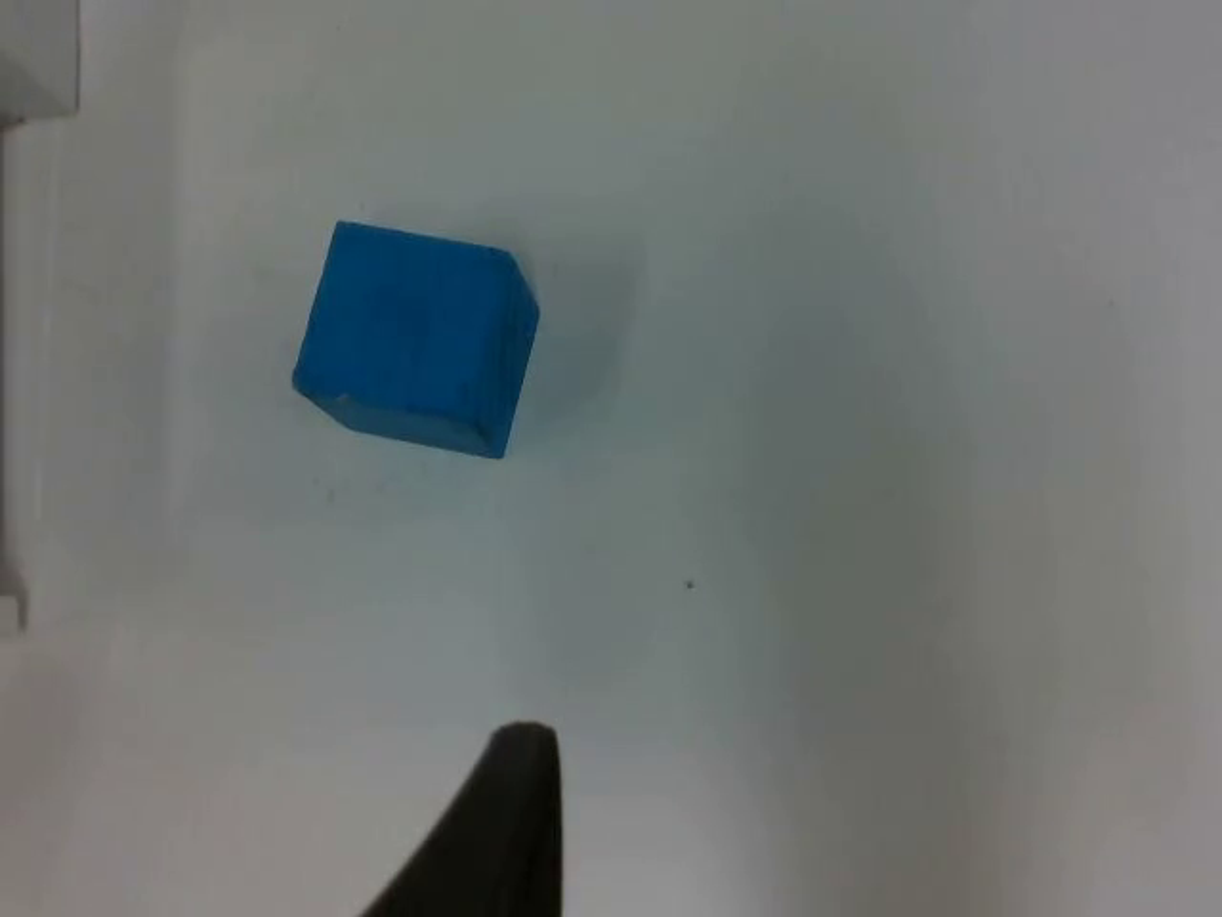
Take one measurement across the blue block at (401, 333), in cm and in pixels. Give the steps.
Physical span ~ 6.5 cm
Opposite edges: (313, 311), (526, 365)
Span in pixels = sqrt((526 - 313)**2 + (365 - 311)**2) = 220 px
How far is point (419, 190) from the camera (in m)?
0.38
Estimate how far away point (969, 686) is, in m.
0.33
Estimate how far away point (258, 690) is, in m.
0.35
